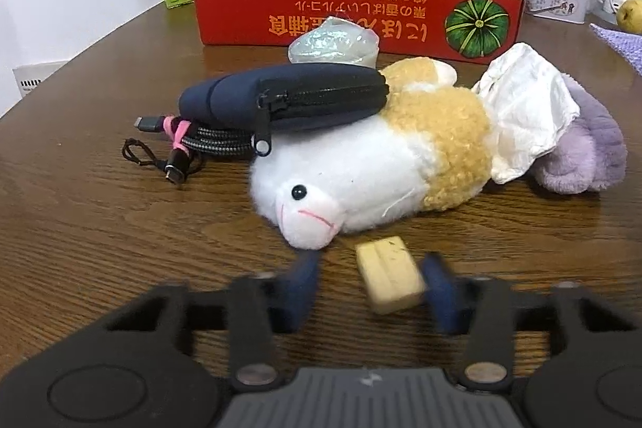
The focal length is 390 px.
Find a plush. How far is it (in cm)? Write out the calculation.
Position in the image: (374, 160)
Opposite edges: (275, 226), (483, 99)
Size in the image = sqrt((483 - 275)**2 + (226 - 99)**2) = 244 px
Actual size ~ 10.9 cm
Depth = focal length * actual size / size in the image = 390 * 10.9 / 244 = 17.4 cm
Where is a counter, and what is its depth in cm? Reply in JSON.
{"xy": [86, 223], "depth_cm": 18.3}
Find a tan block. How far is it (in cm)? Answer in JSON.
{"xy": [389, 276], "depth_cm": 15.3}
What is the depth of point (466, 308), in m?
0.097
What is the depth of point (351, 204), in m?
0.161
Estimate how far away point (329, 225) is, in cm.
16.0
